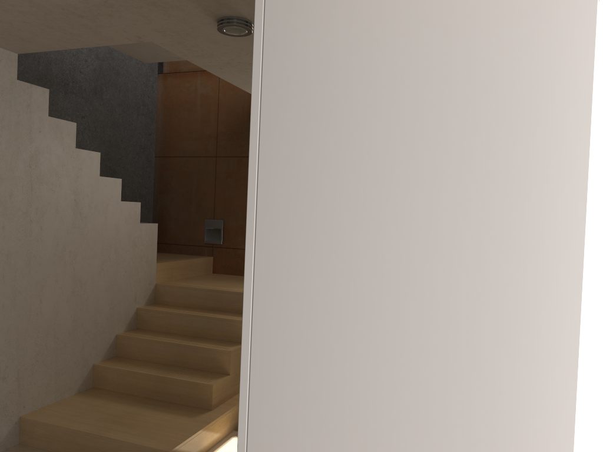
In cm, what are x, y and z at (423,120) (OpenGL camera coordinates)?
(21, 18, -92)

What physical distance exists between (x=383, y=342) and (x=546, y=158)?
16.5 inches

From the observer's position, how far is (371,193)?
37.4 inches

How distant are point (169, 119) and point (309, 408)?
528 cm

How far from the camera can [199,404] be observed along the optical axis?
12.1ft

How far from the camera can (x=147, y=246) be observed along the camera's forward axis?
4.56 m

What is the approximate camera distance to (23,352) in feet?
11.2

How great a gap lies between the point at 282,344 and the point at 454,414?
13.2 inches

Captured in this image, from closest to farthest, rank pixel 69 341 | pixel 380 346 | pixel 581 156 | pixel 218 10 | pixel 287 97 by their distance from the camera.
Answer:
pixel 581 156
pixel 380 346
pixel 287 97
pixel 218 10
pixel 69 341

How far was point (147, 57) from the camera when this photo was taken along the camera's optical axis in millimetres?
4252

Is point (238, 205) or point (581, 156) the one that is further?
point (238, 205)

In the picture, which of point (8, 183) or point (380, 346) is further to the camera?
point (8, 183)

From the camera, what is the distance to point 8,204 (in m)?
3.25

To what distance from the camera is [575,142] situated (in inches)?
32.8

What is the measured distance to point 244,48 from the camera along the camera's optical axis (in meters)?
2.96

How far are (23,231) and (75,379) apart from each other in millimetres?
1202

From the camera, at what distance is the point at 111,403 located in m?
3.70

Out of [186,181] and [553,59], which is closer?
[553,59]

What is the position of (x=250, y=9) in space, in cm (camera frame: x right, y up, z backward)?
(-23, 99, -239)

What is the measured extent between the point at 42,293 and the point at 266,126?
3.08 m

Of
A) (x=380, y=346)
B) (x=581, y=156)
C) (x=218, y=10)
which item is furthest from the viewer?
(x=218, y=10)

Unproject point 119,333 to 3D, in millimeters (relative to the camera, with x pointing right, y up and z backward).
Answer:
(-1479, -880, -4251)

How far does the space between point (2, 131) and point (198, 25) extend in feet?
4.87
